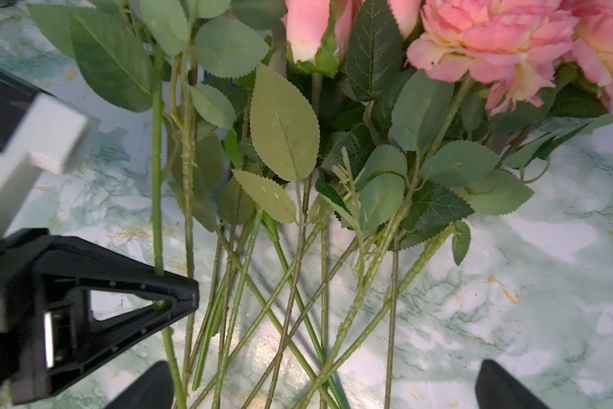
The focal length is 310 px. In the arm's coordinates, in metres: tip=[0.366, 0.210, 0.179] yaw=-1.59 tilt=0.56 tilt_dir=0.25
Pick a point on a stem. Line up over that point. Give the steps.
Stem: pixel (393, 312)
Going straight down, the gripper lands at: (350, 282)
Error right in the image ≈ 0.033 m
Error up in the image ≈ -0.016 m
Image right, in the arm's axes = (cos(yaw), sin(yaw)) = (cos(-1.59), sin(-1.59)) = (-0.019, -1.000)
Image up, in the arm's axes = (-sin(yaw), cos(yaw)) = (1.000, -0.019)
Move = error right × image right + error up × image up = 0.033 × (-0.019, -1.000) + (-0.016) × (1.000, -0.019) = (-0.017, -0.033) m
Target = tip + move = (0.366, 0.210) + (-0.017, -0.033) = (0.349, 0.177) m
Length of the move = √((-0.017)² + (-0.033)²) = 0.037 m
Lined up already (within 0.02 m)? 0.037 ≥ 0.02, so no
